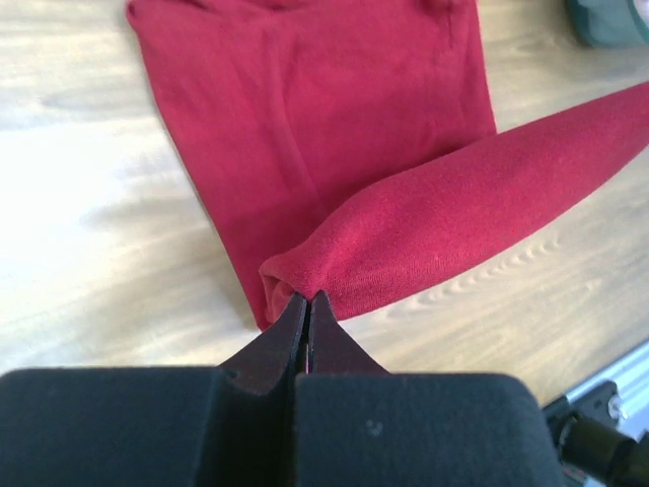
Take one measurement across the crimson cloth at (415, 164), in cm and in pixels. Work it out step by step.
Real size ≈ 25.6 cm
Endpoints: (185, 164), (623, 164)
Apparent size = 623 - 185 = 438 px
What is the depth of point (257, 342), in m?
0.094
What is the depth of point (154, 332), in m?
0.270
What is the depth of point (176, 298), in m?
0.275
